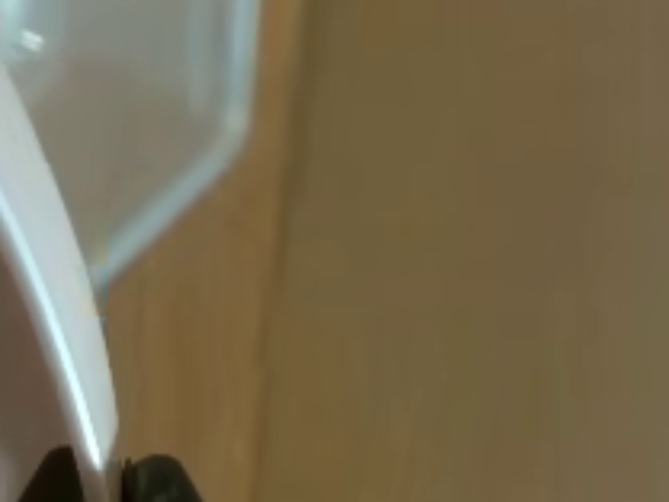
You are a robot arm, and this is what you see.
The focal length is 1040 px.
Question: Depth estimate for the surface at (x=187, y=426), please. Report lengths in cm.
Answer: 74.3 centimeters

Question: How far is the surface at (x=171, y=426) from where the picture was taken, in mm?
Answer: 719 millimeters

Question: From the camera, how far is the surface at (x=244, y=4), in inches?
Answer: 14.2 inches

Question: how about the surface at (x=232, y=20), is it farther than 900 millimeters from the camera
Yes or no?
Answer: no

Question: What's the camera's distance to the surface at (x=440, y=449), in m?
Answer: 0.793 meters

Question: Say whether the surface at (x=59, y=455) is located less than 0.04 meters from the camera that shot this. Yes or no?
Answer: no

